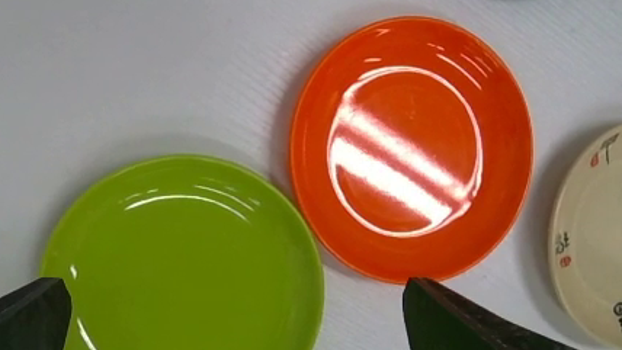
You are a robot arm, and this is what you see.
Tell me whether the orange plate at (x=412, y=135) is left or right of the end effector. right
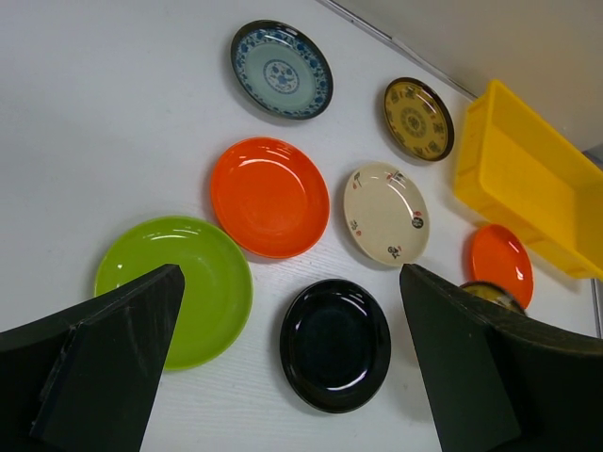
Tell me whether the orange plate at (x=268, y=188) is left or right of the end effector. left
